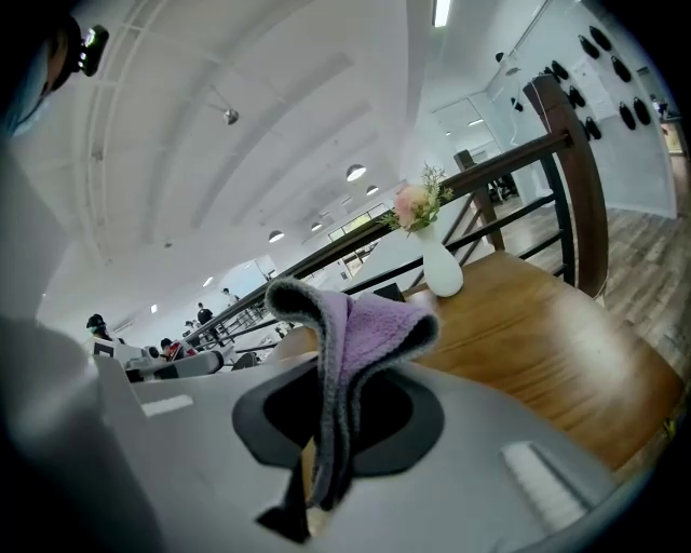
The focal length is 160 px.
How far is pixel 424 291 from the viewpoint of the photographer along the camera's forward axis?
609 mm

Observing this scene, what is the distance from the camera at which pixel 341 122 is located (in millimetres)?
3341

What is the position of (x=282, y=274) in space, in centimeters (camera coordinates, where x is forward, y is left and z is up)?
(94.3, 36.1, -0.1)

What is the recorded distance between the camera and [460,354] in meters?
0.291

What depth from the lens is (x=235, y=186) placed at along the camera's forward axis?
12.777ft

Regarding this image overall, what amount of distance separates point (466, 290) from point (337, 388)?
1.862ft

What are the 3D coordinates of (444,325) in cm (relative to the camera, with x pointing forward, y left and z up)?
(39.8, -27.9, -14.1)

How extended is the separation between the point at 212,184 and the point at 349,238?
4.866m

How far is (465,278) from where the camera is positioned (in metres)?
0.520

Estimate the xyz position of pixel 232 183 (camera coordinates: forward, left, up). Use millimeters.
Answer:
(3713, 3071, 2559)

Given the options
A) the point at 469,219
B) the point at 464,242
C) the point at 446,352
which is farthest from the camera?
the point at 469,219

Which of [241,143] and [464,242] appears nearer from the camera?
[464,242]

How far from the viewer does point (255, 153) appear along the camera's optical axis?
3.235 meters

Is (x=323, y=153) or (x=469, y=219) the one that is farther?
(x=323, y=153)

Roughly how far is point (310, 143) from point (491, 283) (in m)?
5.021

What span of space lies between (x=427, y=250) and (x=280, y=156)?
192.63 inches

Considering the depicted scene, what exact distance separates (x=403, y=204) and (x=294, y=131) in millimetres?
4456

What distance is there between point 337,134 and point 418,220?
4969mm

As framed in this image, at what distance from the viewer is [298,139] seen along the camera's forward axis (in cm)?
341.9

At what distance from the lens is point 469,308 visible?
1.279 ft

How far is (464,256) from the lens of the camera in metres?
1.828

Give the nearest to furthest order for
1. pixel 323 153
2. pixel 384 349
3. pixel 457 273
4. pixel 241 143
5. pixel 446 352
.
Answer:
pixel 384 349
pixel 446 352
pixel 457 273
pixel 241 143
pixel 323 153

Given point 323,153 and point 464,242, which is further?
point 323,153
